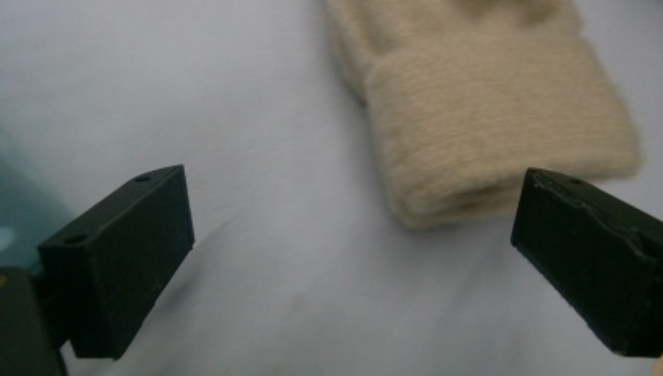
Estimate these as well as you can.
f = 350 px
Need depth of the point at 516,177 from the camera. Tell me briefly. In this image, the depth of the point at 516,177 is roughly 9.8 cm.
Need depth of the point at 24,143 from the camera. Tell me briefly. In this image, the depth of the point at 24,143 is roughly 12.0 cm.
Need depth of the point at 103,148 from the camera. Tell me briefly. In this image, the depth of the point at 103,148 is roughly 12.3 cm.
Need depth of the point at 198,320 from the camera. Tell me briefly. In this image, the depth of the point at 198,320 is roughly 10.1 cm.
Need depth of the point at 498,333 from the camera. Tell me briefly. In this image, the depth of the point at 498,333 is roughly 11.2 cm.
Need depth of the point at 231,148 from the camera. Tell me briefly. In this image, the depth of the point at 231,148 is roughly 13.0 cm.
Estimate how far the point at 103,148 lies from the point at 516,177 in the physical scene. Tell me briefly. The real-world distance between the point at 516,177 and the point at 103,148 is approximately 13.6 cm.
